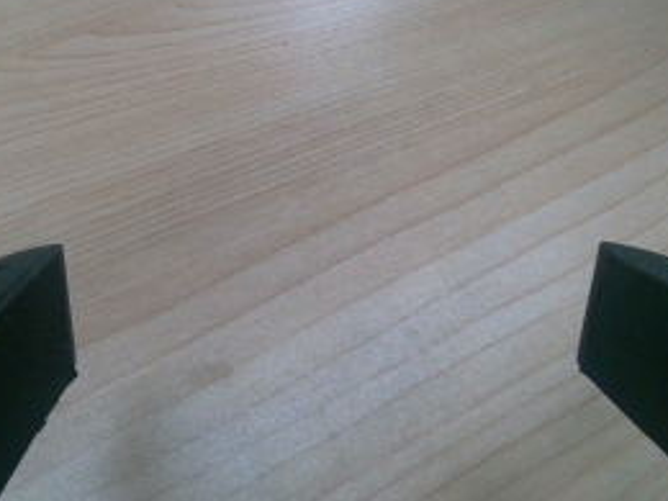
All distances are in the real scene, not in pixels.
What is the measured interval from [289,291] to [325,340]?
15 mm

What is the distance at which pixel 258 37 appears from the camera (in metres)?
0.178

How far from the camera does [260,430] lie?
12.0 cm

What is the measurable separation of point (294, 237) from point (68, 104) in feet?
0.268

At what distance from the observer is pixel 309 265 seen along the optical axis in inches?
5.50

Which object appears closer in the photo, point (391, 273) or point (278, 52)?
point (391, 273)

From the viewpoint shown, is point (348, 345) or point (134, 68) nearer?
point (348, 345)

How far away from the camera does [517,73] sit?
180mm

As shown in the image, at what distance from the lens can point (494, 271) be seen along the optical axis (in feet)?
0.474

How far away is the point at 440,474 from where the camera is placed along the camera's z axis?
0.392 feet

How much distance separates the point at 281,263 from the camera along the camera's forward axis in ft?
0.458

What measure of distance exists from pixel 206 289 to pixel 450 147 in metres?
0.080

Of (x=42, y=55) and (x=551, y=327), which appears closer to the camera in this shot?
(x=551, y=327)

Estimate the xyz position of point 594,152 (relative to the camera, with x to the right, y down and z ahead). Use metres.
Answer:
(0.073, -0.028, 0.166)

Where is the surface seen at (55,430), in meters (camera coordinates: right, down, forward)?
(-0.060, 0.039, 0.114)

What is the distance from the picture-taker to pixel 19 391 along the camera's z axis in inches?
2.84

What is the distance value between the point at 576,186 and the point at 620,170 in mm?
15

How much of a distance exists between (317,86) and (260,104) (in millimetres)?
19

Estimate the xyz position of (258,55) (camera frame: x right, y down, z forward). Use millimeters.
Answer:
(-24, -62, 174)

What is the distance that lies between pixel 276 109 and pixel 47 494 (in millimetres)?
115

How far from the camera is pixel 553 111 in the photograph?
0.568ft
